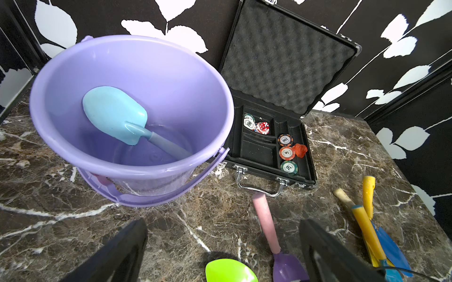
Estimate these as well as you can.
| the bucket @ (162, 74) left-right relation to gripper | Left. |
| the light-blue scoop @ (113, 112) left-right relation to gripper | Left. |
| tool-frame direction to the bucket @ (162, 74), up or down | Up. |
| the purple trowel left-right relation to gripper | Right. |
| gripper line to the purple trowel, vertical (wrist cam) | Down 24 cm. |
